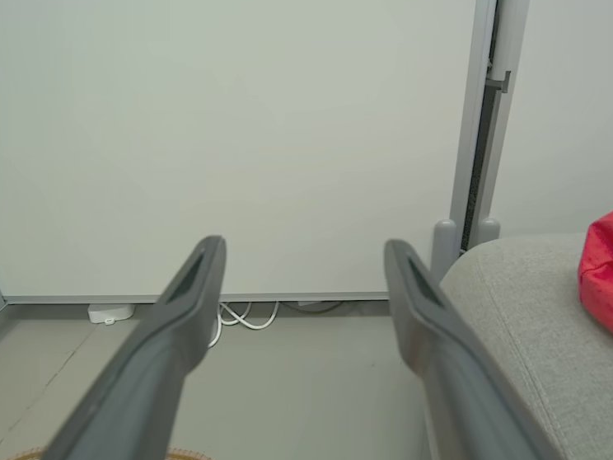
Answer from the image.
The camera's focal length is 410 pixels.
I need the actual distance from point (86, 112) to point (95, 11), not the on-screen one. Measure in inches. ~6.3 in
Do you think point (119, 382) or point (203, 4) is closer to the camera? point (119, 382)
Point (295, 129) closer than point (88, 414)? no
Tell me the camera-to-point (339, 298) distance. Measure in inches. ~32.9 in
